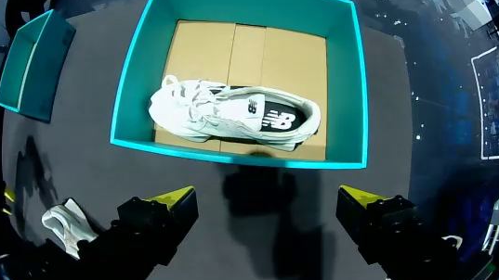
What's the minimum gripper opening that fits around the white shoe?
~7.6 centimeters
